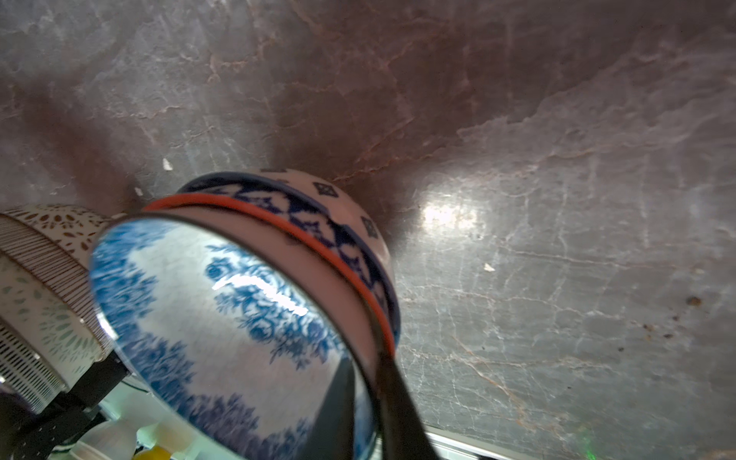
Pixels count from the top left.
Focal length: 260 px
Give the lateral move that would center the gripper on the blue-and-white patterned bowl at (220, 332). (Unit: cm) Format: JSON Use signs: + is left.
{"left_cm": 7.6}
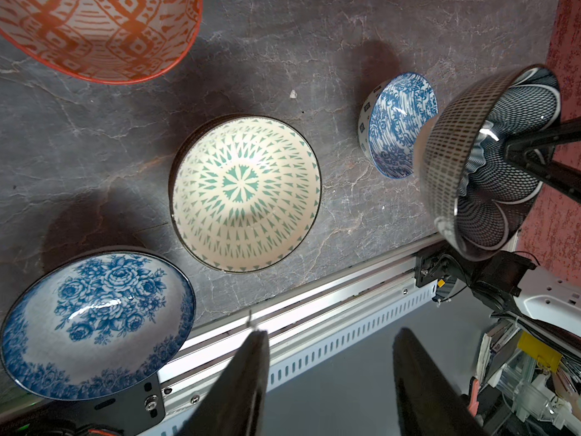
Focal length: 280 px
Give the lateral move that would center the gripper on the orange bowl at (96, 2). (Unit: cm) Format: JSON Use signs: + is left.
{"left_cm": 16.8}
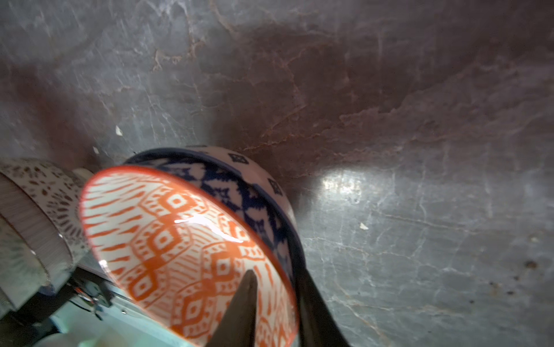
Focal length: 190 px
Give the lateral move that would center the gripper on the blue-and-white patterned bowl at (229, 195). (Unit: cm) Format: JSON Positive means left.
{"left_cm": 1.6}
